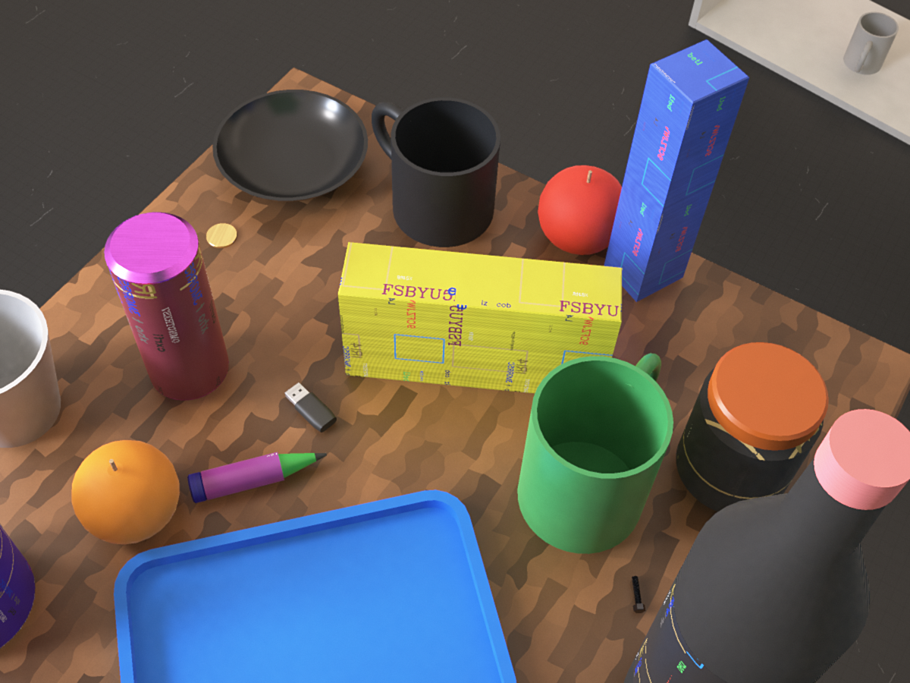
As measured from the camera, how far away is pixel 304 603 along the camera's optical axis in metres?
0.638

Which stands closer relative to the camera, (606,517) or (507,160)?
(606,517)

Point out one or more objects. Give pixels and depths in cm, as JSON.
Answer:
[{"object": "mug", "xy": [597, 437], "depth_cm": 69.5}]

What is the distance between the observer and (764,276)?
163.6cm

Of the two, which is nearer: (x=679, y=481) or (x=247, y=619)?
(x=247, y=619)

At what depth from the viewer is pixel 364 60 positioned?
1.880 meters

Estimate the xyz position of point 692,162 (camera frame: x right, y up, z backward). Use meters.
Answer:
(0.147, 0.111, -0.669)

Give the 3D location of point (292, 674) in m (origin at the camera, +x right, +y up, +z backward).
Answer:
(-0.092, -0.188, -0.614)

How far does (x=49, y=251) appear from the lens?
1621 mm

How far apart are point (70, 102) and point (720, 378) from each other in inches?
58.20

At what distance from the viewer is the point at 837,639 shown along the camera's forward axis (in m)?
0.436

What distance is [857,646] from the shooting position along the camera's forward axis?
131.5 centimetres

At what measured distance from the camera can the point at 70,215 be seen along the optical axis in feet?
5.454

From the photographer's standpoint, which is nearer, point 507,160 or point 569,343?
point 569,343

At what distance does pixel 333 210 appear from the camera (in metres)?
0.815

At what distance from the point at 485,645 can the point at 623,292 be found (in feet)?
0.919

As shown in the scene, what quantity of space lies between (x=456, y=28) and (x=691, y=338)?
1.312 meters

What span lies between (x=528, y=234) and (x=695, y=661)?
0.399m
